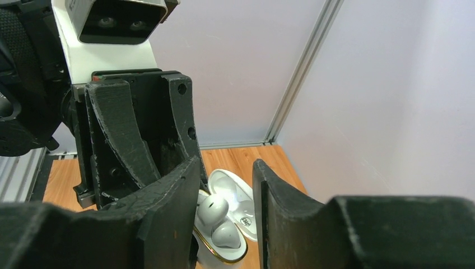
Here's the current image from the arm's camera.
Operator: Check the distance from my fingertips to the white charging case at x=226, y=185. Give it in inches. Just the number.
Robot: 0.6
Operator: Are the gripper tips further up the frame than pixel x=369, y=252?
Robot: yes
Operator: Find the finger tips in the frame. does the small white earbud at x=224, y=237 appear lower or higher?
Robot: lower
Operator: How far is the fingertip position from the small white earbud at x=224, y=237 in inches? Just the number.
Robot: 1.7
